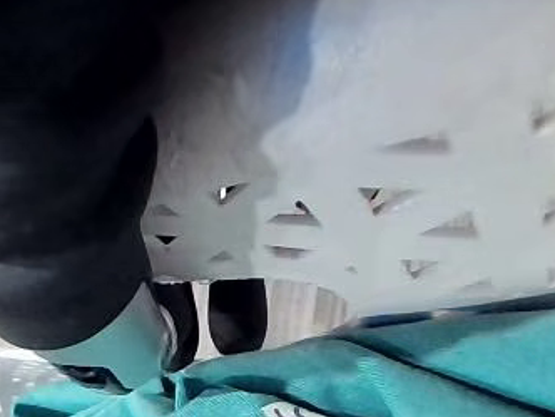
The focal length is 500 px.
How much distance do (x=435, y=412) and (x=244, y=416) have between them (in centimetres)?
3.6

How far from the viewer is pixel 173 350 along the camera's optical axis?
107 mm

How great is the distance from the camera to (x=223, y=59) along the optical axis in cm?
6.3

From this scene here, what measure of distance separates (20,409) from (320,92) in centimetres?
13.1

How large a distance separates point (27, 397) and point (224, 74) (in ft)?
0.411

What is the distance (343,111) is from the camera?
0.069 meters

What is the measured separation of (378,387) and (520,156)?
52 millimetres

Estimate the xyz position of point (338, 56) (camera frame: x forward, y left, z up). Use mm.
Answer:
(64, -7, 18)

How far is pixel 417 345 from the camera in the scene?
10.5 centimetres

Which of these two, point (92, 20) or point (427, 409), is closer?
point (92, 20)

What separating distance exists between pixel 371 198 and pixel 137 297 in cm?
4.0

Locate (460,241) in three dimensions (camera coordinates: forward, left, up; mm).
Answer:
(87, -29, -6)

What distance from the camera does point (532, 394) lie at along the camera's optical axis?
0.320ft

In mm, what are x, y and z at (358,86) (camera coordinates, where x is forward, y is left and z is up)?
(67, -10, 15)

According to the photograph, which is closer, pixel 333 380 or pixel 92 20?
pixel 92 20

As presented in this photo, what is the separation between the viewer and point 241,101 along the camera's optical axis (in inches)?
2.64

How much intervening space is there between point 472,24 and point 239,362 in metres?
0.080

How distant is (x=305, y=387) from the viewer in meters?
0.106

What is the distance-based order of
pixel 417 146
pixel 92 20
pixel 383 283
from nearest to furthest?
1. pixel 92 20
2. pixel 417 146
3. pixel 383 283

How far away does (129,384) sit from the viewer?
0.352 ft

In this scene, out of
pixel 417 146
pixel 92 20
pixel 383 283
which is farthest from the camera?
pixel 383 283

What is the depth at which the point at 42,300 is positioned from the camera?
0.066 m
